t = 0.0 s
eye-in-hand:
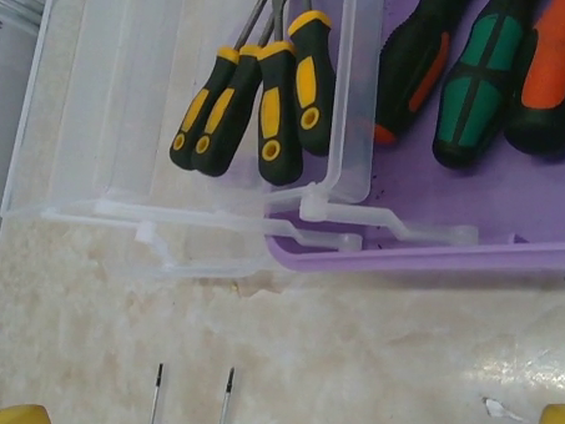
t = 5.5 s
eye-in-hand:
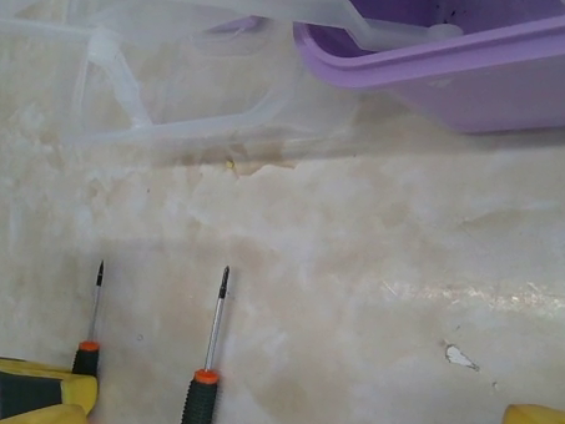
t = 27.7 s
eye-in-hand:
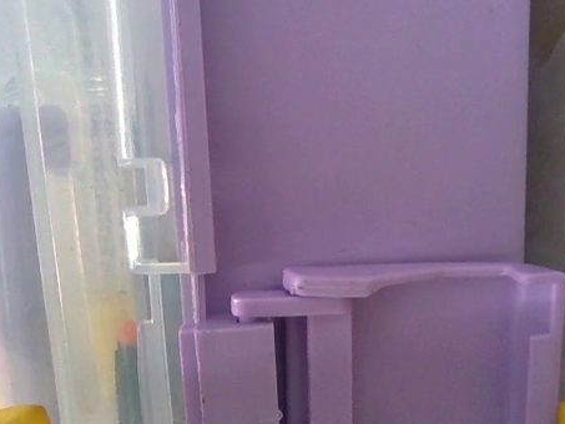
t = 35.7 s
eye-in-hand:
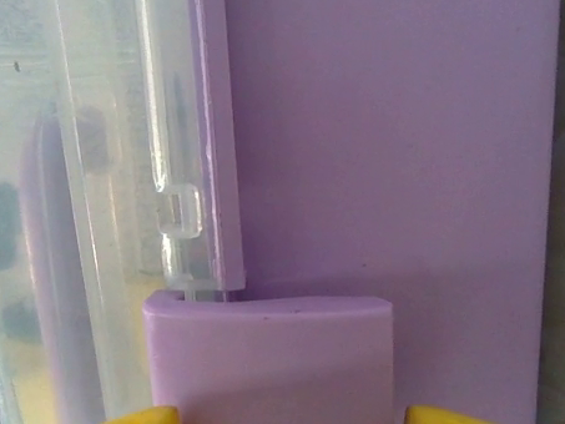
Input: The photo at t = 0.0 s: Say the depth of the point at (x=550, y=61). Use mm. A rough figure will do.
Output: 183
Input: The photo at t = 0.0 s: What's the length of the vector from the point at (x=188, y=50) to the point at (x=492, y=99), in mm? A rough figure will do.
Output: 300
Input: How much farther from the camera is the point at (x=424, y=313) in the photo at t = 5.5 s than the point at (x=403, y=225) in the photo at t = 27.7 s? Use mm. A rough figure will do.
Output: 81
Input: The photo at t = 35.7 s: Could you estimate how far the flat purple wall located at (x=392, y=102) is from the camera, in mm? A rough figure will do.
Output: 93
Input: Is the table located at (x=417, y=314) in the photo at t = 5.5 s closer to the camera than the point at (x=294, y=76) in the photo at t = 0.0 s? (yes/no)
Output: Yes.
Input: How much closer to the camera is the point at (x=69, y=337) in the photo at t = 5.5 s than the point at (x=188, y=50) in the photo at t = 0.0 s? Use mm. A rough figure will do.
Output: 115
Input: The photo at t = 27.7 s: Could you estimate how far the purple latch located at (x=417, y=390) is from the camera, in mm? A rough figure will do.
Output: 86
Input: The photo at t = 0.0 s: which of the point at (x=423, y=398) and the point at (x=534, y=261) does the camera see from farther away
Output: point at (x=423, y=398)
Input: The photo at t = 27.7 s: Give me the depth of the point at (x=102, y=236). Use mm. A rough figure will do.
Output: 89
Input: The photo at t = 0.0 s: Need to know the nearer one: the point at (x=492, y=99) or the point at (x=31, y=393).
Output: point at (x=492, y=99)
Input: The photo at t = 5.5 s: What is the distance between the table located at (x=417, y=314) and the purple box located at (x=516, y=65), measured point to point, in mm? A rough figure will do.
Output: 99
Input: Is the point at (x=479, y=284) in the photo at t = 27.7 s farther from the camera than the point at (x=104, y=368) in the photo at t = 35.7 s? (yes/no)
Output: No.
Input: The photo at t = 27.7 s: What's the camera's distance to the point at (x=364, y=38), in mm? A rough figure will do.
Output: 86
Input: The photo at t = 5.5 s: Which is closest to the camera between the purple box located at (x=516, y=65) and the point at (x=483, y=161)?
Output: purple box located at (x=516, y=65)
